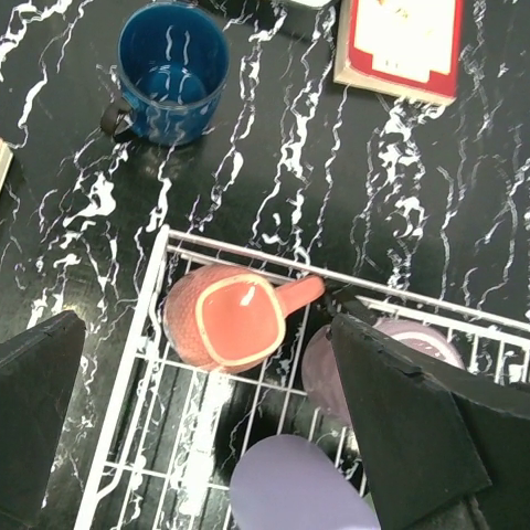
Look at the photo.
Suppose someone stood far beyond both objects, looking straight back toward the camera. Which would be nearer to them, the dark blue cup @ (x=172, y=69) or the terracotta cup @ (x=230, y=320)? The dark blue cup.
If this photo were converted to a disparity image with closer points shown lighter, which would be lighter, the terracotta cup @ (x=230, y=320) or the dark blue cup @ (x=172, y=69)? The terracotta cup.
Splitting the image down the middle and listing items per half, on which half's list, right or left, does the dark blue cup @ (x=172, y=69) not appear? Right.
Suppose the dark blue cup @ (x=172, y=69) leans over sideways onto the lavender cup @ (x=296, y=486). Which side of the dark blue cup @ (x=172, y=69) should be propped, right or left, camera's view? Right.
